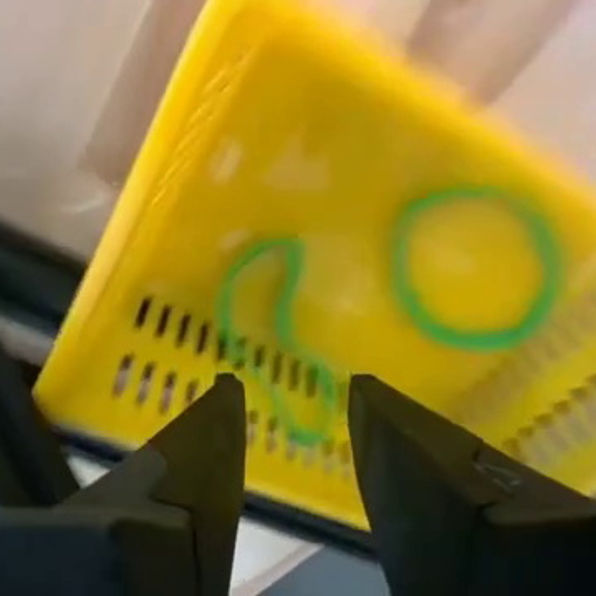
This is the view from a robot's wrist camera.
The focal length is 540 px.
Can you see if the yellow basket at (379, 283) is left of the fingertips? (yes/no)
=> No
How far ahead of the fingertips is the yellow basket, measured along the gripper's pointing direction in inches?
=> 3.0 inches
